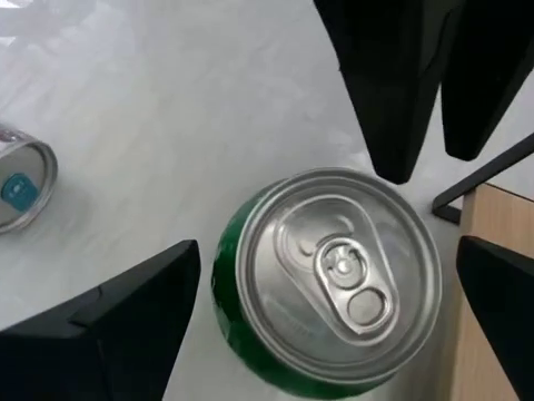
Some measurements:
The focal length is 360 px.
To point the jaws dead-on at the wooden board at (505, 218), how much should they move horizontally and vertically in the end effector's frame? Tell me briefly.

Go 10.8cm to the right and 2.3cm down.

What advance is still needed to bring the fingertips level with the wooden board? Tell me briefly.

Looks like 8.6cm.

